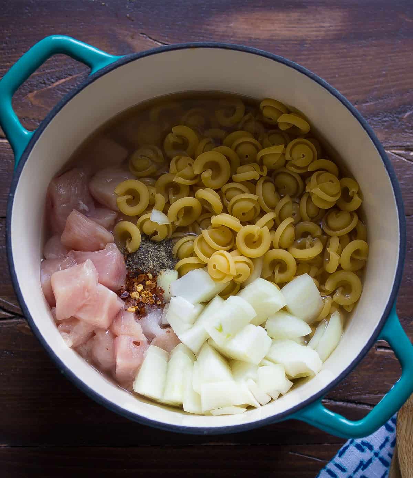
The z-distance from the camera to the diced chicken breast at (68, 198) is 47.1 centimetres.
The z-distance from the camera to the pasta spiral at (212, 169) is 48.2 centimetres.
The z-distance from the camera to the white onion piece at (246, 344) is 44.1 centimetres.
The z-distance from the camera to the point at (187, 356) is 45.6 centimetres.
The z-distance from the camera to the point at (348, 312) is 47.5 centimetres.
The z-distance from the camera to the point at (337, 195) is 46.7 centimetres.
